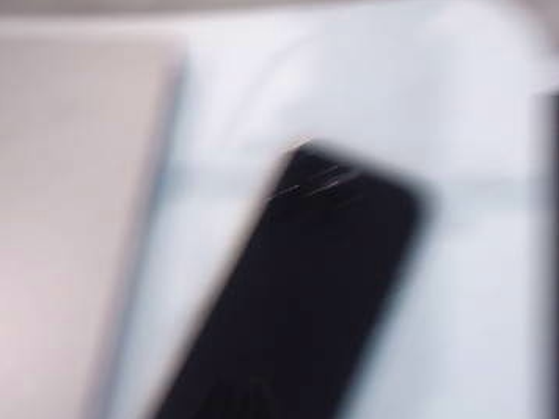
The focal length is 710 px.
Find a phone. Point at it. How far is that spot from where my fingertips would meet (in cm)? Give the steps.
Where the fingertips would meet: pixel (242, 410), depth ≈ 9.6 cm
Phone: pixel (294, 314), depth ≈ 32.8 cm
Forward = object depth − fingertip depth = 32.8 − 9.6 = 23.2 cm
Right of the fingertips ≈ 0.2 cm
Down from the fingertips ≈ 4.6 cm
Total distance = √(forward² + right² + down²) = √(23.2² + 0.2² + 4.6²) = 23.7 cm
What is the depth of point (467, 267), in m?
0.339
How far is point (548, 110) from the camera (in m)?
0.365
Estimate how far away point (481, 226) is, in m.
0.346
